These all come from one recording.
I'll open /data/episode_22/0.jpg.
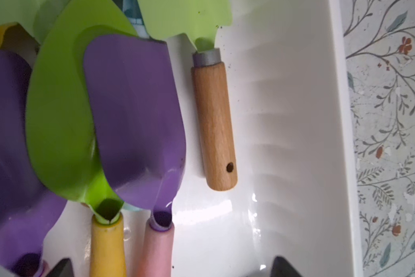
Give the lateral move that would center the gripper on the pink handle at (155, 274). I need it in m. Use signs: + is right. -0.009
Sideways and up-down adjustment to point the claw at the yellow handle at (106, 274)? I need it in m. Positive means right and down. (-0.034, 0.046)
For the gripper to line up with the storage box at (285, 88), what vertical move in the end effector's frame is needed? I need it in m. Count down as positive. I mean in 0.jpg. -0.029
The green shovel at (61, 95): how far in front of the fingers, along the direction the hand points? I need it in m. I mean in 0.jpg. 0.053
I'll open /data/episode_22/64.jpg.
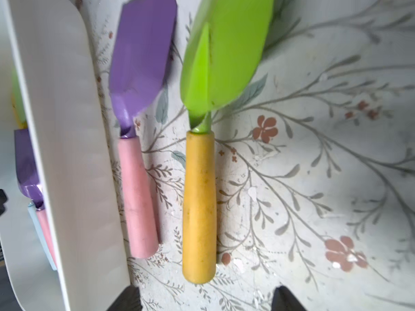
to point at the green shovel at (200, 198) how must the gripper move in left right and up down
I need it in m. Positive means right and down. (-0.006, -0.008)
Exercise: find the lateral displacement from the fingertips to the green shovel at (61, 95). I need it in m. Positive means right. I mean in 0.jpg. -0.051
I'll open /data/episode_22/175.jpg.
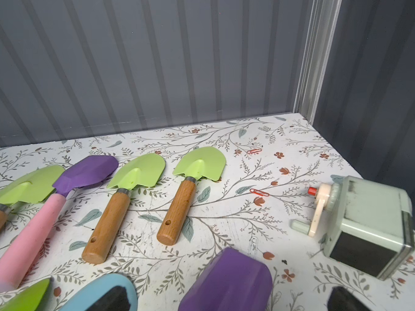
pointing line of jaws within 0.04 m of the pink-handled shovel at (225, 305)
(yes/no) No.
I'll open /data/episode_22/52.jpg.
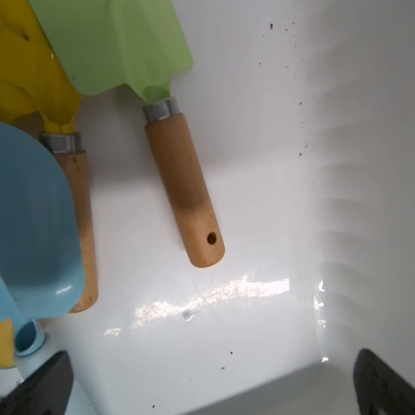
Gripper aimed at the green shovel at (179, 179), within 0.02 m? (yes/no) No.
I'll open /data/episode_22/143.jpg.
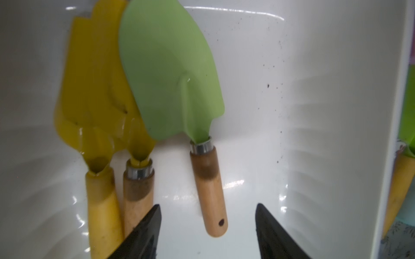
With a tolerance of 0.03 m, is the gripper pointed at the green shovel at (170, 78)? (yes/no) No.
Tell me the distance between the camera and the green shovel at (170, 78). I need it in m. 0.100
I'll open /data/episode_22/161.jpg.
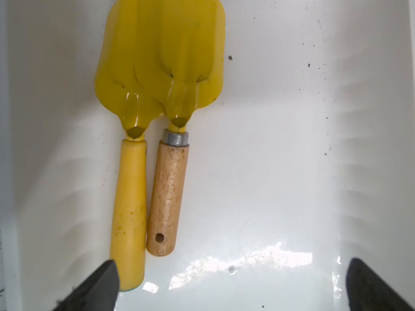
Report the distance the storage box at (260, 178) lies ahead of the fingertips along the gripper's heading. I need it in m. 0.114
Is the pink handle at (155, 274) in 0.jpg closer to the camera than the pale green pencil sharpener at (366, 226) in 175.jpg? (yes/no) Yes.
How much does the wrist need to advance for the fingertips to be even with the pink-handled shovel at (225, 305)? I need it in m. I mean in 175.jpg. 0.044
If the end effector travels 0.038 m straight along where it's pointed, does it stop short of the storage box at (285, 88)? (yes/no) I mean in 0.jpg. Yes.
